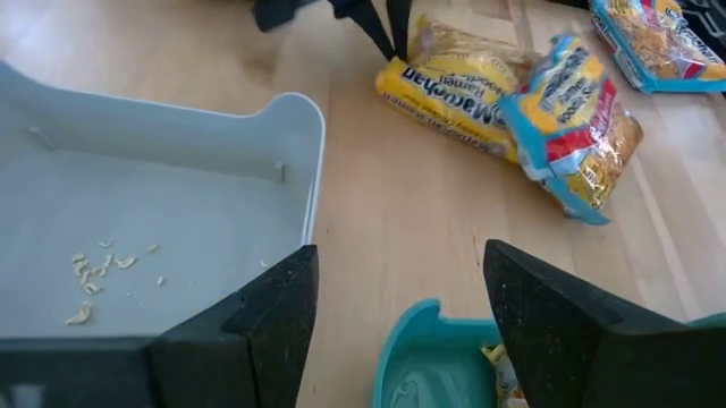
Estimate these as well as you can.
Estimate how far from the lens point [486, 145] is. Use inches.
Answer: 11
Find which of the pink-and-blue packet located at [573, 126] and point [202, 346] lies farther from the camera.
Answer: pink-and-blue packet located at [573, 126]
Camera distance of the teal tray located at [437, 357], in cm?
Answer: 21
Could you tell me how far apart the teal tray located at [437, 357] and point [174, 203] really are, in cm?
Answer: 18
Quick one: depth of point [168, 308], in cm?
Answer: 20
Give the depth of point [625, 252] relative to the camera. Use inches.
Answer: 11
